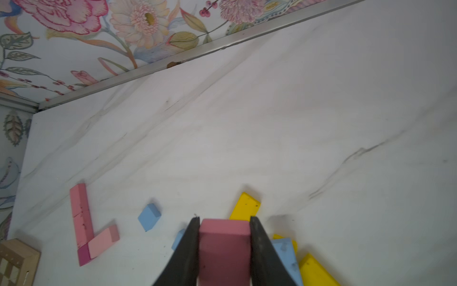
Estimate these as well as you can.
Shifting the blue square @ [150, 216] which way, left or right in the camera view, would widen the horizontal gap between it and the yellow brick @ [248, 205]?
left
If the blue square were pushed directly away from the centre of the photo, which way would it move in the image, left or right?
left
